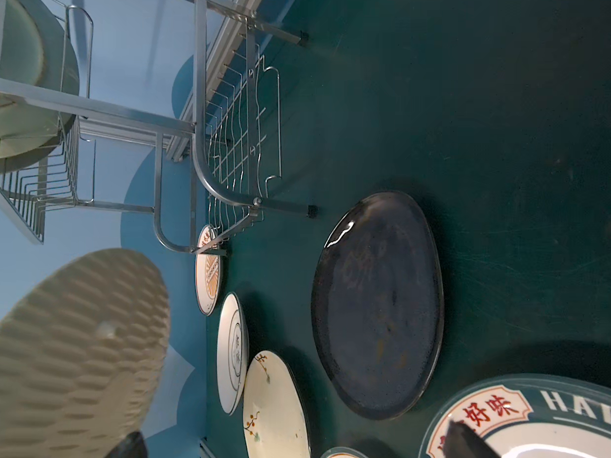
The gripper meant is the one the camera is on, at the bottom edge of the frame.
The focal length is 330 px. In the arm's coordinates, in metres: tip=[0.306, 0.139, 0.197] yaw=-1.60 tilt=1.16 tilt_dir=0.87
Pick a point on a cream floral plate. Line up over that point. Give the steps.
Cream floral plate: at (274, 431)
Where the gripper would land: (556, 381)
Offset right in the image ≈ -0.365 m
Offset up in the image ≈ -0.130 m
Image right, in the arm's axes = (cos(yaw), sin(yaw)) = (cos(-1.60), sin(-1.60)) = (-0.029, -1.000)
Image up, in the arm's axes = (-sin(yaw), cos(yaw)) = (1.000, -0.029)
Move = offset right × image right + offset up × image up = -0.365 × (-0.029, -1.000) + (-0.130) × (1.000, -0.029) = (-0.119, 0.369) m
Goal = tip + move = (0.306, 0.139) + (-0.119, 0.369) = (0.187, 0.508) m
Length of the move = √((-0.119)² + 0.369²) = 0.388 m
Lined up before moving (within 0.02 m)? 0.388 ≥ 0.02, so no
